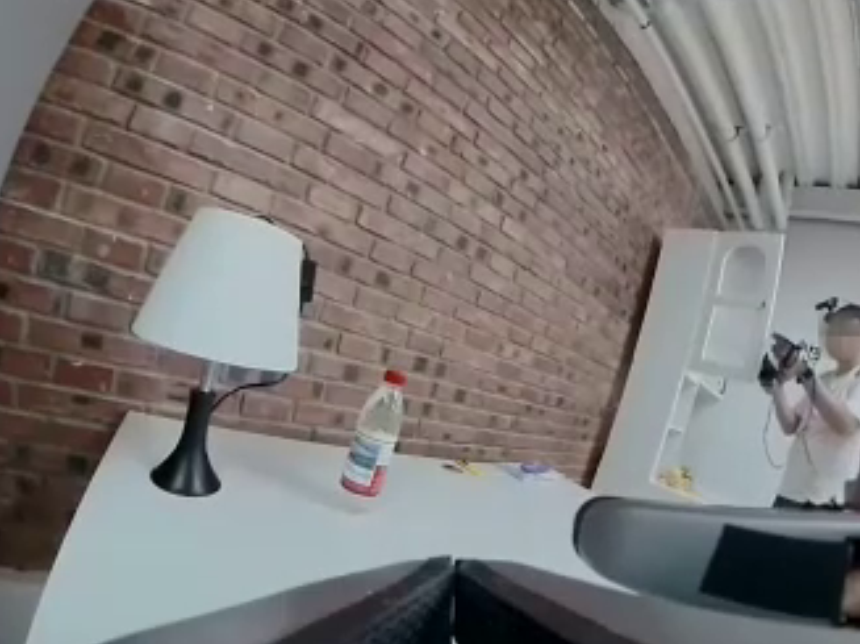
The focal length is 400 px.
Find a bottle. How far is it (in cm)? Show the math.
Location: (382, 414)
Edges: (358, 495), (395, 371)
Size in the image = sqrt((395 - 358)^2 + (495 - 371)^2) = 129 px
Actual size ≈ 19.5 cm
Depth = focal length * actual size / size in the image = 400 * 19.5 / 129 = 60.5 cm
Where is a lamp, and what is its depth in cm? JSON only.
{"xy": [224, 298], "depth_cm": 40.6}
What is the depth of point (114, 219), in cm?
56.4
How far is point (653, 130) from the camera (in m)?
1.654
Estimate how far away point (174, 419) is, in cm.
70.2
